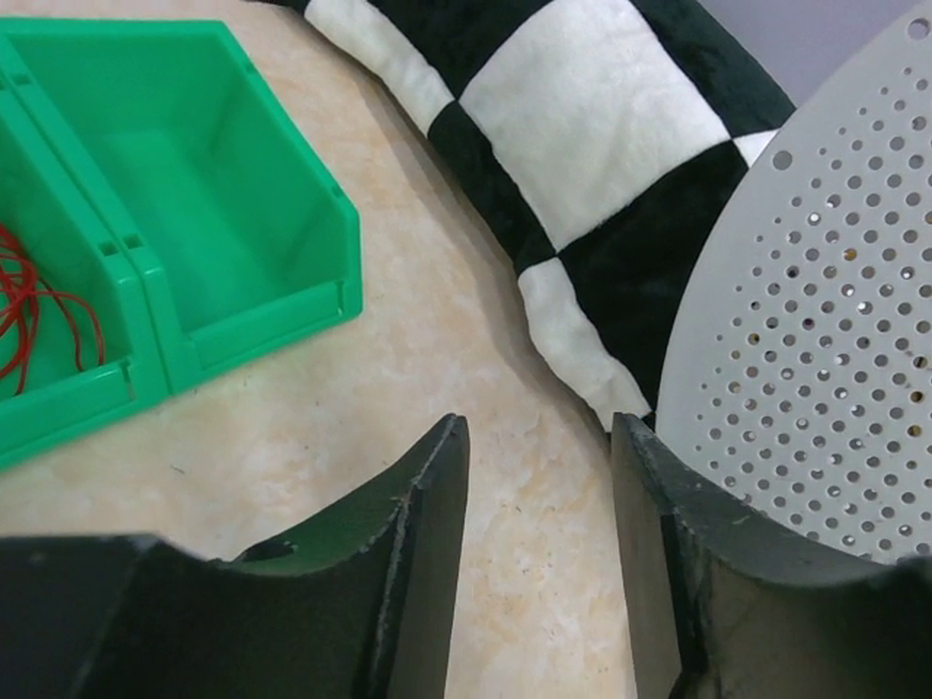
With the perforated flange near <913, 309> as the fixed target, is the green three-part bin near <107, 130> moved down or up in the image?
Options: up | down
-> down
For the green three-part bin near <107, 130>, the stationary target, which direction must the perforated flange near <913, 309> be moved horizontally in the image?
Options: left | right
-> left
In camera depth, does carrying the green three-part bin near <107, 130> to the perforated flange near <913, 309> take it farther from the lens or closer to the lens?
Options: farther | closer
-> closer
